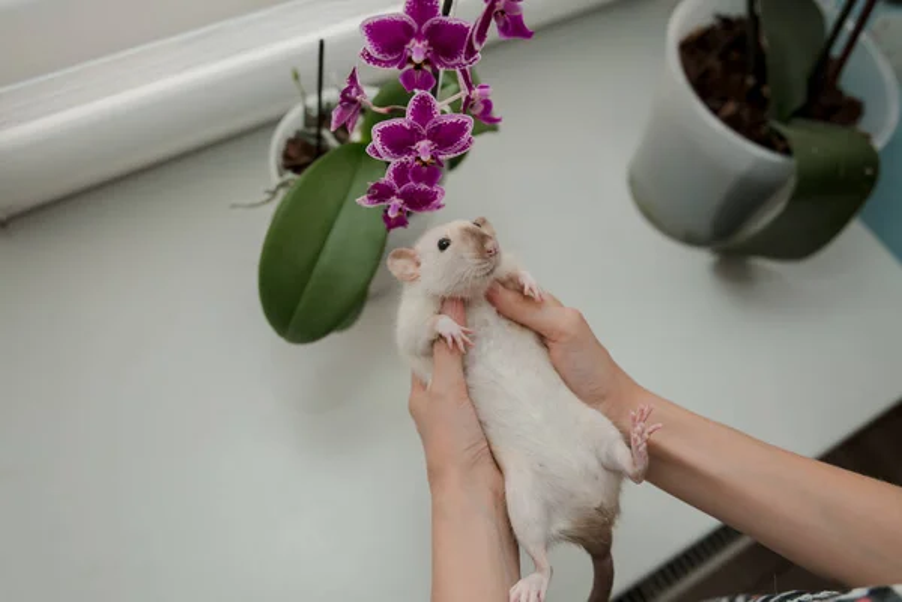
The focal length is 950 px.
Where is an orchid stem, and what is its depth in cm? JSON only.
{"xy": [319, 100], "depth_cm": 76.0}
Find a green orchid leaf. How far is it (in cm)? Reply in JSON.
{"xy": [322, 247], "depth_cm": 74.2}
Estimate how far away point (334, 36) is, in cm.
88.3
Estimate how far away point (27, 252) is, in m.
0.91
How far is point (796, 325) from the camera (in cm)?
97.9
